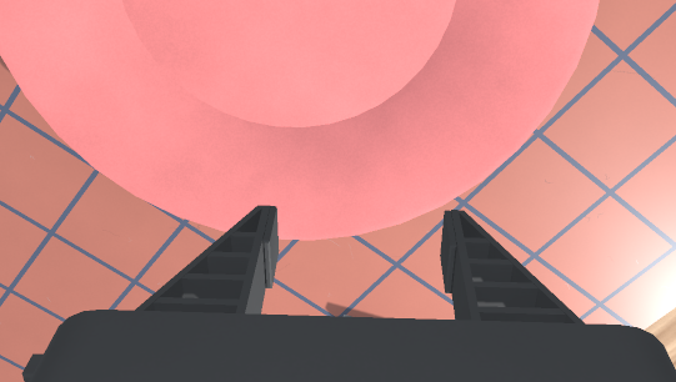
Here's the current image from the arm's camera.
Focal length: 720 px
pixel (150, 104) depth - 10.4 in
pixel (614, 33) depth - 9.9 in
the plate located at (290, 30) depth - 9.9 in
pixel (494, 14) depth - 9.5 in
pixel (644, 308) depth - 12.5 in
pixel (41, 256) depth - 12.3 in
